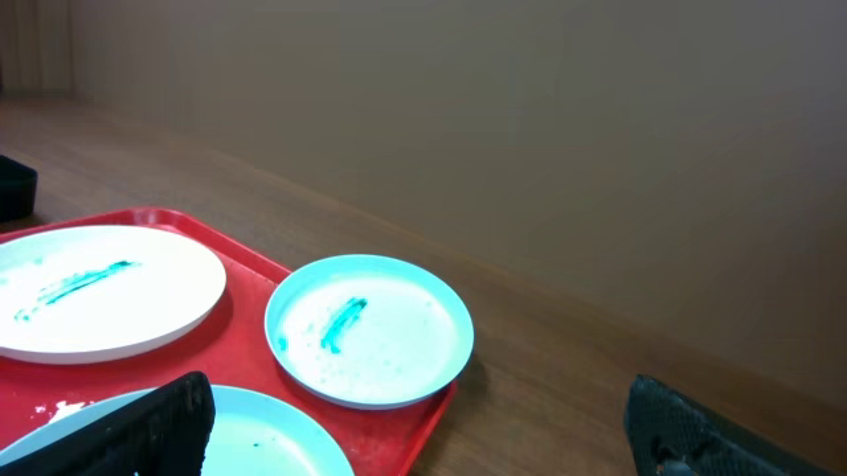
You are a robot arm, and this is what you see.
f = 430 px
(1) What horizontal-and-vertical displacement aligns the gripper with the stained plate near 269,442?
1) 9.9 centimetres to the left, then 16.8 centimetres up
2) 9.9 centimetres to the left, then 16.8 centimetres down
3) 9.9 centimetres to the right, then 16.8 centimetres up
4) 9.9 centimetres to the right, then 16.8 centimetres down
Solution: 2
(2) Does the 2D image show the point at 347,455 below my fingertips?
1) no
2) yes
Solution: 2
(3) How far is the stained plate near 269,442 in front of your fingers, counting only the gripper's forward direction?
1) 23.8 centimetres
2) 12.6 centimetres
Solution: 2
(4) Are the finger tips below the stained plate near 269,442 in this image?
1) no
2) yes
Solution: 1
